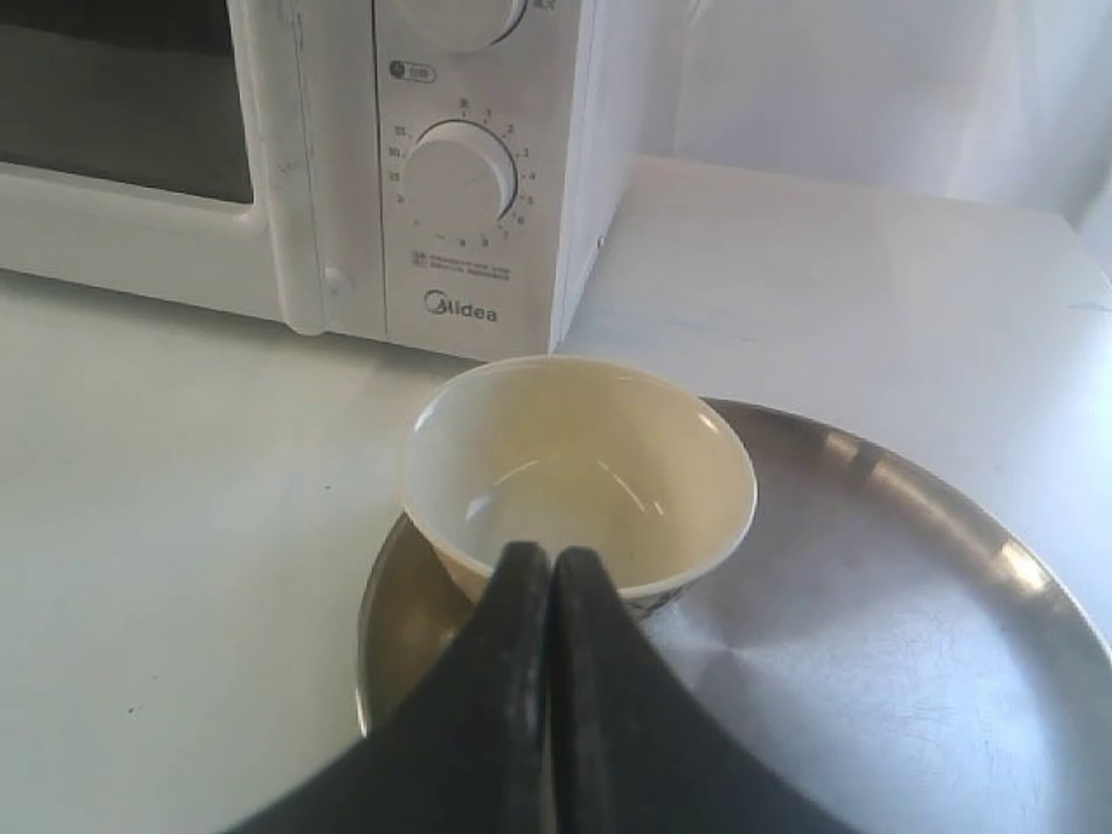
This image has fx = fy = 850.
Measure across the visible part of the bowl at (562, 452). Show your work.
Real span ≈ 12.5 cm
Edge pixels: (400, 467), (755, 500)
Span in the image = sqrt((755 - 400)^2 + (500 - 467)^2) = 357 px
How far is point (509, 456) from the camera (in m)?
0.360
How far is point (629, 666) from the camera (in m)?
0.086
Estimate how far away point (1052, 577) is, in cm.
33.2
